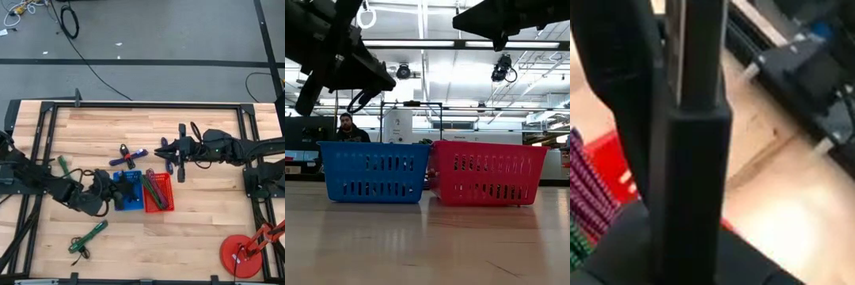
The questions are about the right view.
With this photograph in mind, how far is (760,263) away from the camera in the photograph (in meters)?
0.079

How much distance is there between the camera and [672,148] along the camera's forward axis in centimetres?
7.0

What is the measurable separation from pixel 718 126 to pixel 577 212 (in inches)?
6.11

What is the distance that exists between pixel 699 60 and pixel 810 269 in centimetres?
38.0

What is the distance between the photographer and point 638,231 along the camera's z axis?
89 millimetres

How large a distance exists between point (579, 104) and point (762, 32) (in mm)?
353

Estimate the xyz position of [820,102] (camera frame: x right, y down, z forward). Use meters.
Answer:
(0.107, -0.041, 0.594)

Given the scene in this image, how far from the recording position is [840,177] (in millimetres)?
578

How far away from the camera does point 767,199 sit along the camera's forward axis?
0.456 meters

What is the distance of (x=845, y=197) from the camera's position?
0.556 meters

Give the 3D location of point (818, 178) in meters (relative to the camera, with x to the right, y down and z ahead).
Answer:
(0.096, 0.034, 0.543)

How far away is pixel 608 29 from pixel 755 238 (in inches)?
12.96

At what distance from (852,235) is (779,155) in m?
0.093

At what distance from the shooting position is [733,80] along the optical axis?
56.8 cm

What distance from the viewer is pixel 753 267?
0.077m

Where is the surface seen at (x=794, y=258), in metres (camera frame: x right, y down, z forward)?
(0.058, 0.086, 0.424)

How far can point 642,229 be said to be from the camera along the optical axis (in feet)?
0.291

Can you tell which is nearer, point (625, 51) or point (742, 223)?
point (625, 51)

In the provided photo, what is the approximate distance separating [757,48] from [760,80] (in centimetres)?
4.5
